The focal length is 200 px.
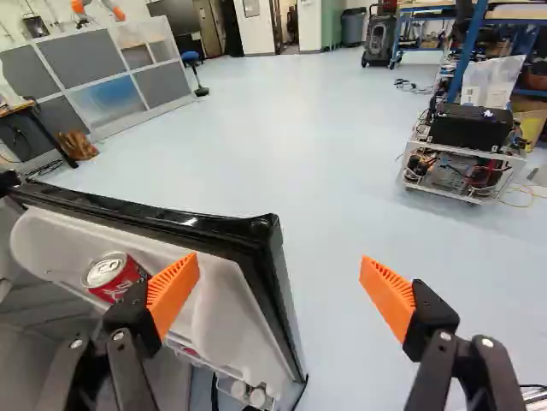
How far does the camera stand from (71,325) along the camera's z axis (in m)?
0.560

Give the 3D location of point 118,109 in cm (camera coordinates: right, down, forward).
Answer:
(-237.0, -151.8, 288.8)

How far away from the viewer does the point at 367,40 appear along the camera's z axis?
3.629 m

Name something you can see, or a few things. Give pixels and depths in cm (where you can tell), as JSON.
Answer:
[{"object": "cart", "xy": [465, 162], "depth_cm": 108.8}, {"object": "shelf", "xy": [52, 236]}, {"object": "floor", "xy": [342, 179], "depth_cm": 155.1}, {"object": "can", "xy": [115, 279]}]

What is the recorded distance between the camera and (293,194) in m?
1.486

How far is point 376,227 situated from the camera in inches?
46.56

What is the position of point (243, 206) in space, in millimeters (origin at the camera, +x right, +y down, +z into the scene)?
(-280, -54, 1453)

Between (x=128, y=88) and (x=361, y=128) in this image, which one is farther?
(x=128, y=88)

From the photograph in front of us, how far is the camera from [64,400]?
0.073 meters

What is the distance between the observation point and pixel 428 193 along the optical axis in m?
1.318

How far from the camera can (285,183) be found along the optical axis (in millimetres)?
1599

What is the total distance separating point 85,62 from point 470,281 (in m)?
4.253

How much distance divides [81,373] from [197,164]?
83.34 inches

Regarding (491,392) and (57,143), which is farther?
(57,143)

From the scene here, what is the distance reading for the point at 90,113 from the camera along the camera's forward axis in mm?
2646

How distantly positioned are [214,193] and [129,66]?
2.805 m

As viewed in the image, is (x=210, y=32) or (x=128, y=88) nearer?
(x=128, y=88)

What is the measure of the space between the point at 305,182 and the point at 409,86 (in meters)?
2.655
